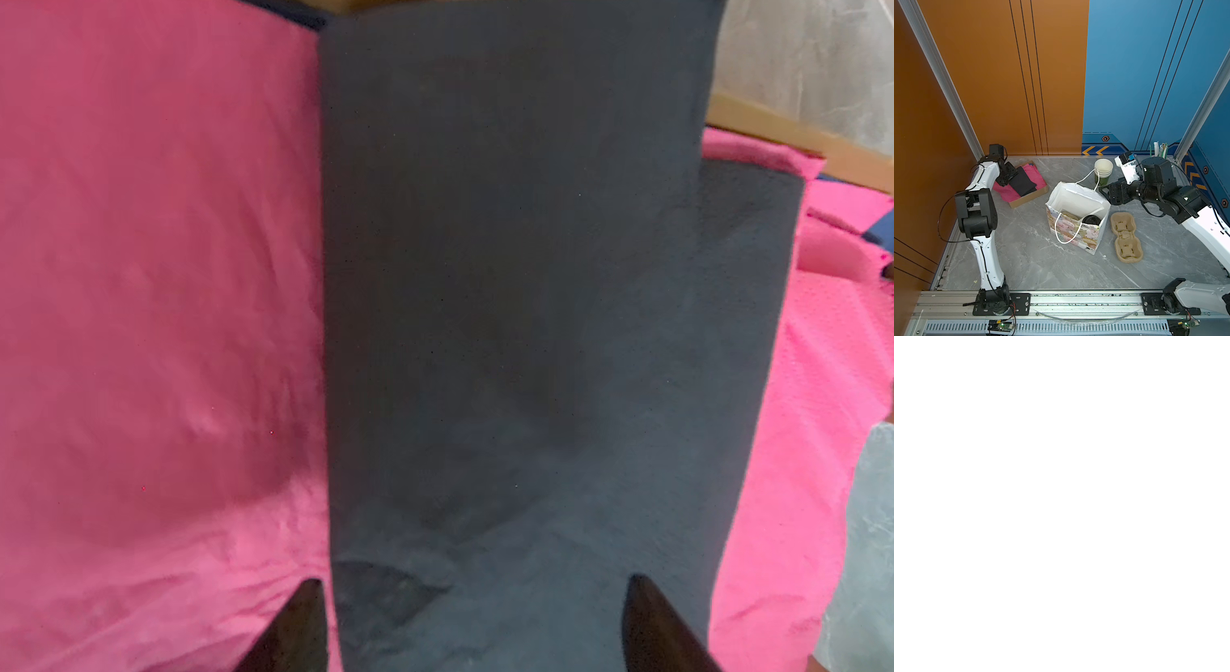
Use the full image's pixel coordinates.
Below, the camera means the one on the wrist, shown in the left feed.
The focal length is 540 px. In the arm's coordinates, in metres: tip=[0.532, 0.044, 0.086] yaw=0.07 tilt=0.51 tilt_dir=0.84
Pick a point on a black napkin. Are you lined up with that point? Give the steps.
Black napkin: pixel (518, 325)
Where the gripper would land: (456, 567)
Gap right in the picture ≈ 0.012 m
Gap up in the picture ≈ 0.044 m
Picture right, in the arm's axes = (cos(yaw), sin(yaw)) = (cos(0.07), sin(0.07)) = (0.998, 0.070)
Picture up, in the arm's axes = (-sin(yaw), cos(yaw)) = (-0.070, 0.998)
Move = gap right * picture right + gap up * picture up = 0.012 * (0.998, 0.070) + 0.044 * (-0.070, 0.998) = (0.009, 0.045) m
New position = tip + move = (0.532, 0.044) + (0.009, 0.045) = (0.541, 0.089) m
Length of the move = sqrt(0.009^2 + 0.045^2) = 0.046 m
Lined up (within 0.02 m)? 0.046 >= 0.02, so no
